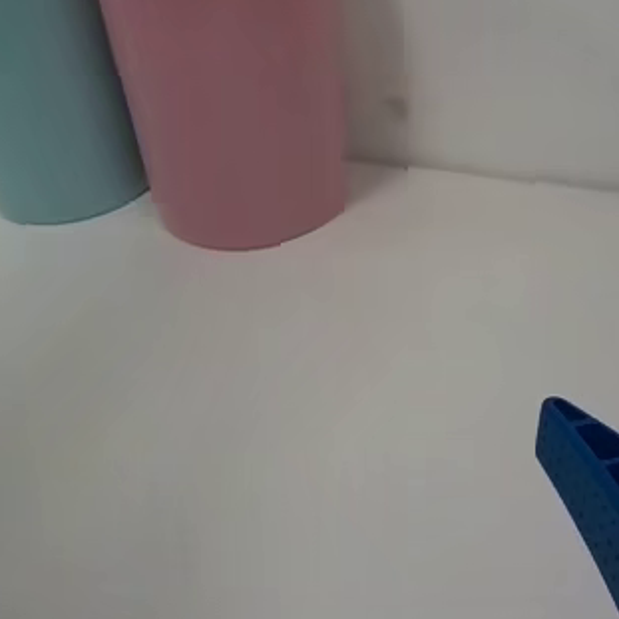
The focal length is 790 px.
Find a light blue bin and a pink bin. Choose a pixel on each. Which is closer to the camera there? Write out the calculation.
Light blue bin: pixel (14, 18), depth ≈ 53.0 cm
Pink bin: pixel (223, 32), depth ≈ 46.7 cm
Depths: 46.7 < 53.0
Closer to the camera: pink bin
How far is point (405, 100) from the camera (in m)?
0.594
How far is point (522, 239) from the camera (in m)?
0.508
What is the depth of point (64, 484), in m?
0.396
